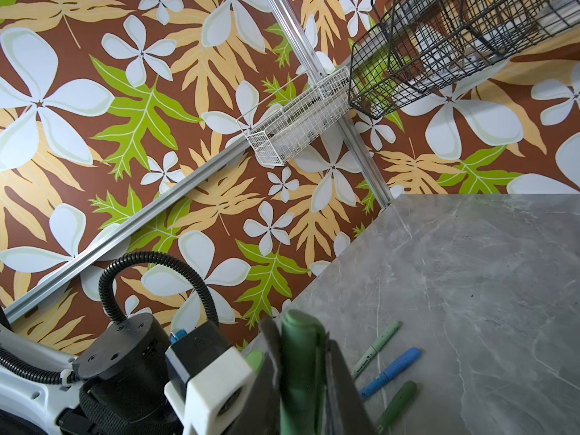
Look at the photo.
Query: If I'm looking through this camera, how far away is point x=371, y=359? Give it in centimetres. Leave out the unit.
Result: 40
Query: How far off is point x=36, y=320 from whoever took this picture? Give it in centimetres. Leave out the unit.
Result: 55
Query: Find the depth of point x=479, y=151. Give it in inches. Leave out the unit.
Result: 19
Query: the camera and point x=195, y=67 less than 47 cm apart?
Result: Nope
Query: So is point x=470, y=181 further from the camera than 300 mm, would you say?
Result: Yep
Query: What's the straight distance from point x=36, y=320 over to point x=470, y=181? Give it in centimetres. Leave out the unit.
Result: 100
